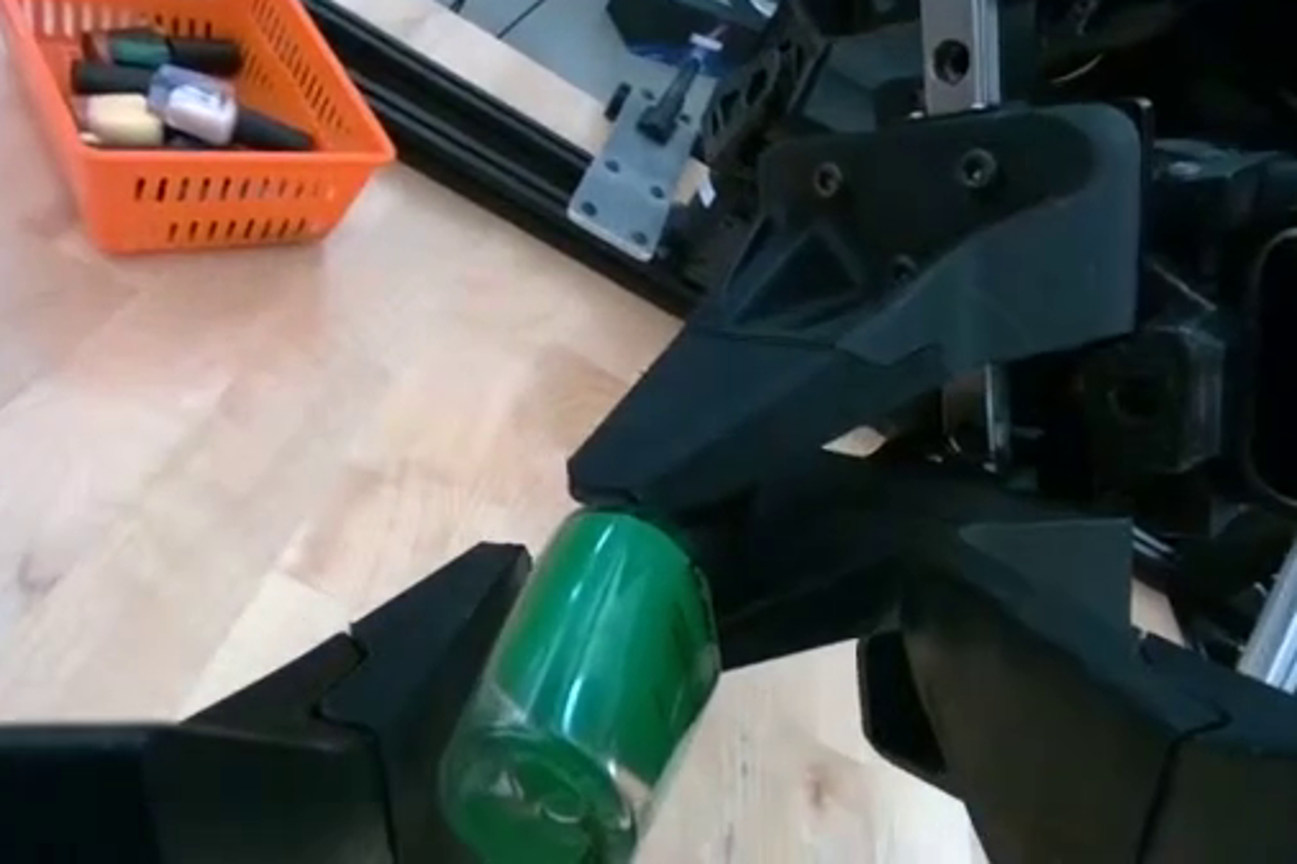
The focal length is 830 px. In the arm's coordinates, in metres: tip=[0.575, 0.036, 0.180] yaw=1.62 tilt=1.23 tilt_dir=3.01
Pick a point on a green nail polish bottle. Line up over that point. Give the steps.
Green nail polish bottle: at (578, 672)
Going straight down, the gripper lands at: (714, 555)
Offset right in the picture ≈ -0.023 m
Offset up in the picture ≈ -0.030 m
Picture right, in the arm's axes = (cos(yaw), sin(yaw)) = (cos(1.62), sin(1.62)) = (-0.049, 0.999)
Picture up, in the arm's axes = (-sin(yaw), cos(yaw)) = (-0.999, -0.049)
Move = offset right × picture right + offset up × picture up = -0.023 × (-0.049, 0.999) + (-0.030) × (-0.999, -0.049) = (0.031, -0.022) m
Goal = tip + move = (0.575, 0.036) + (0.031, -0.022) = (0.606, 0.014) m
Length of the move = √(0.031² + (-0.022)²) = 0.038 m
Lined up before the move (within 0.02 m)? 0.038 ≥ 0.02, so no
